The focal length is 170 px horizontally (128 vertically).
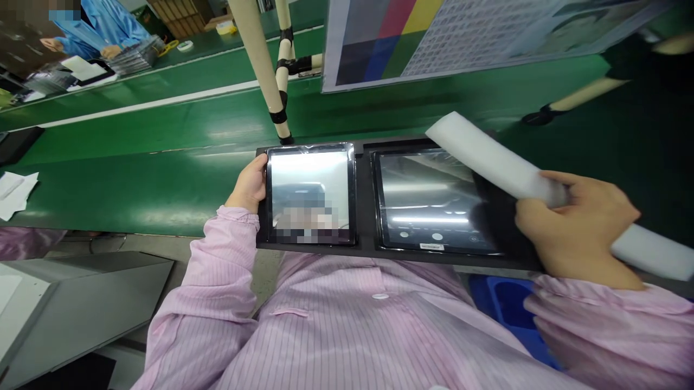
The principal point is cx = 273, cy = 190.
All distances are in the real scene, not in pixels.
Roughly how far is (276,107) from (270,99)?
0.87 inches

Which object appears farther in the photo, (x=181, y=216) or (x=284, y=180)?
(x=181, y=216)

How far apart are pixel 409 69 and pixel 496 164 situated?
21.9 cm

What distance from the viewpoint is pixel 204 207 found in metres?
0.44

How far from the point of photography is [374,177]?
0.33 m

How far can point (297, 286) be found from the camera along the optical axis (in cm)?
25.7

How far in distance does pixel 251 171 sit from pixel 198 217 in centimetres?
23.3

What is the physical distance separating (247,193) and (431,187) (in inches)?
13.10

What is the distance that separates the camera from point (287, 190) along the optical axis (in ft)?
1.06

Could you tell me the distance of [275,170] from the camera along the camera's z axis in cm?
32.6

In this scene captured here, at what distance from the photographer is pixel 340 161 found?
0.990ft

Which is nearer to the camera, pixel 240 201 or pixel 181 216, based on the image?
pixel 240 201

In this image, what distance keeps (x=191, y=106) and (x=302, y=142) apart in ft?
1.48

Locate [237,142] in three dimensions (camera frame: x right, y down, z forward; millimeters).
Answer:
(-103, -186, 490)

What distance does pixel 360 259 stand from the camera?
1.075 feet

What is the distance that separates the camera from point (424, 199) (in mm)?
296

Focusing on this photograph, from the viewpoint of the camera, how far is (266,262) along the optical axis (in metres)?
1.05

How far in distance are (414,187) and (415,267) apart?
0.708ft

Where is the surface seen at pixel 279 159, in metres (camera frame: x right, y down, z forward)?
(0.012, -0.080, 0.323)

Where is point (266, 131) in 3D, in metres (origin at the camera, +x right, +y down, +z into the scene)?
(-0.021, -0.230, 0.492)
